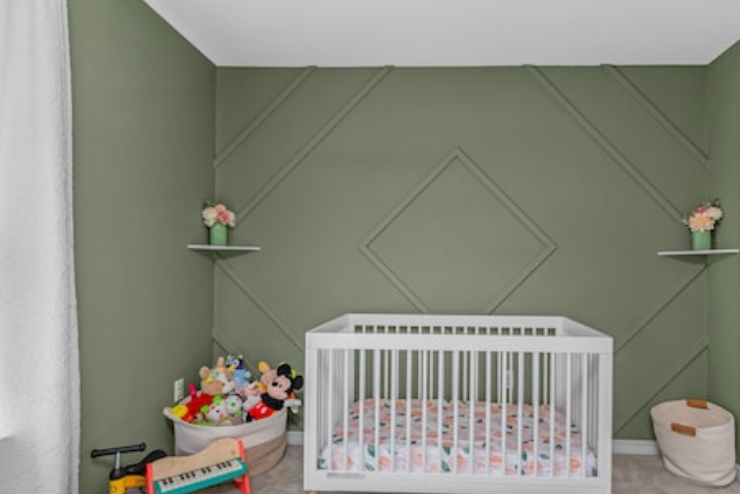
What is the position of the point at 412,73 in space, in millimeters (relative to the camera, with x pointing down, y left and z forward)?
(-1062, -282, 2927)

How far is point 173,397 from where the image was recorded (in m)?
2.57

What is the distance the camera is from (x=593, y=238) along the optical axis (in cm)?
269

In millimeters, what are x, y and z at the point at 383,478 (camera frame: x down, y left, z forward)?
(988, -65, 1961)

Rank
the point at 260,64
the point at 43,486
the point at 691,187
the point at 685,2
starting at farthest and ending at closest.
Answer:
1. the point at 260,64
2. the point at 691,187
3. the point at 685,2
4. the point at 43,486

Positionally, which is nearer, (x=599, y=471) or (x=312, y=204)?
(x=599, y=471)

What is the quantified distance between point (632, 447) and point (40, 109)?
3.21 metres

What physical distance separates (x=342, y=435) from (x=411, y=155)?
167 centimetres

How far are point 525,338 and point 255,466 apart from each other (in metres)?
1.58

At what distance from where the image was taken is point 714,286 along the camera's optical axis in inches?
97.5

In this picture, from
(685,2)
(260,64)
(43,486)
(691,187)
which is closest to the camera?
(43,486)

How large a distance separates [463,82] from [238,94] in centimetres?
140

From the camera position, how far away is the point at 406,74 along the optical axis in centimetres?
293

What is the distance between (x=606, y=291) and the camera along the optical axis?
2.66 metres

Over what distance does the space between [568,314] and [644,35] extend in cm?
158

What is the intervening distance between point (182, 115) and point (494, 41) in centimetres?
174

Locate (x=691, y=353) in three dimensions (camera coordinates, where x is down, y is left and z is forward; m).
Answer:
(0.63, -1.92, 2.54)

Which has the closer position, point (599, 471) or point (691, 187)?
point (599, 471)

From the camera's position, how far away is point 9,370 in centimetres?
161

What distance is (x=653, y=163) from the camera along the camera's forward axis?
2.65 m

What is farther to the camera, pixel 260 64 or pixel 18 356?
pixel 260 64

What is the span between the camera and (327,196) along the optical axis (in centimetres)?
299

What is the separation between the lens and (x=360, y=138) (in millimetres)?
2971
